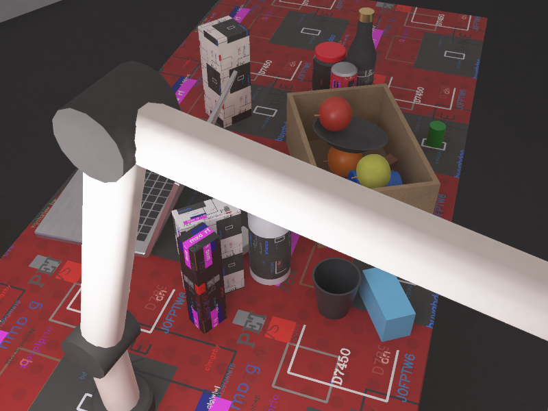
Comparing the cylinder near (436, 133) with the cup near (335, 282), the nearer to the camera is the cup.
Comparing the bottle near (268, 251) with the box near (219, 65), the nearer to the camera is the bottle.
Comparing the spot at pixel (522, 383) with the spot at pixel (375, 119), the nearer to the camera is the spot at pixel (375, 119).
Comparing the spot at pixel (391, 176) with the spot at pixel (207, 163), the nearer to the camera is the spot at pixel (207, 163).
